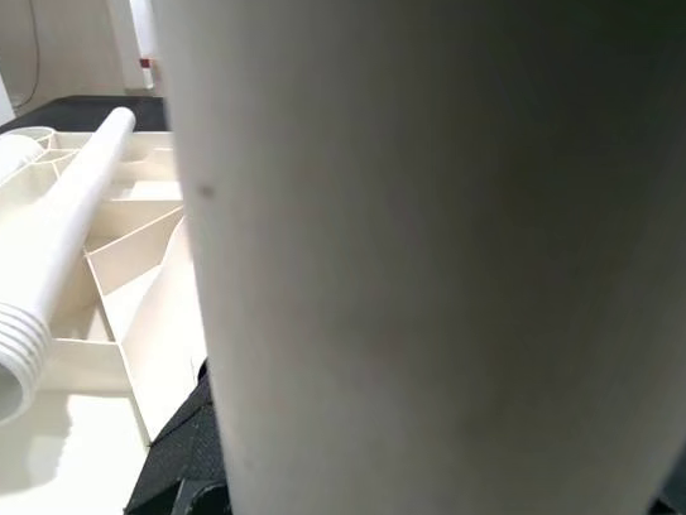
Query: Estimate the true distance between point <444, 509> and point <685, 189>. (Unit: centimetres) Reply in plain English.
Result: Going straight from point <444, 509> to point <685, 189> covers 4.4 cm.
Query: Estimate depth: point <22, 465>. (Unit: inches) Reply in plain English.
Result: Looking through the camera, point <22, 465> is about 7.9 in away.
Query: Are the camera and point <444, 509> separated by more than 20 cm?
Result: No
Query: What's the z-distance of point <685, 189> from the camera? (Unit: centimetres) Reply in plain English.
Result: Point <685, 189> sits 4.5 cm from the camera.
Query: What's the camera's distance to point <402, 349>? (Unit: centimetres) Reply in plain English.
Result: The range from the camera to point <402, 349> is 5.3 cm.
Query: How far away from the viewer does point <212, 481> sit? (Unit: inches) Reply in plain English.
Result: In camera coordinates, point <212, 481> has a depth of 2.4 in.
